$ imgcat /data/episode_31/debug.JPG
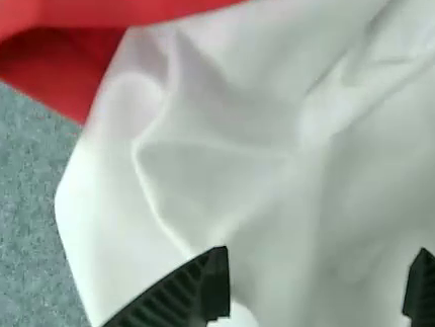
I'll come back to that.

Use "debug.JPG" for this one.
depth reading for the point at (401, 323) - 15.3 centimeters
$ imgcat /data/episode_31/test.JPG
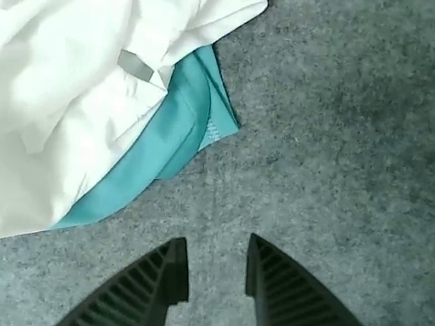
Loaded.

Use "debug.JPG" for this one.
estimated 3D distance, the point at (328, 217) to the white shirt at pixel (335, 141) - 2.4 centimeters
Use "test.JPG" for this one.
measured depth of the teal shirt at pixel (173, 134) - 23.2 centimeters
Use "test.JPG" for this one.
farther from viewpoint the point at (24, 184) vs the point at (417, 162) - the point at (417, 162)
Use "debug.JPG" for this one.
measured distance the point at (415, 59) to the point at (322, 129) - 3.3 centimeters
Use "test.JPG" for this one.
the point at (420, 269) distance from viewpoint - 24.3 centimeters
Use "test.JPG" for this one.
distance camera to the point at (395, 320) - 24.4 centimeters
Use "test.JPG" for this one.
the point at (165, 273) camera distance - 11.4 centimeters
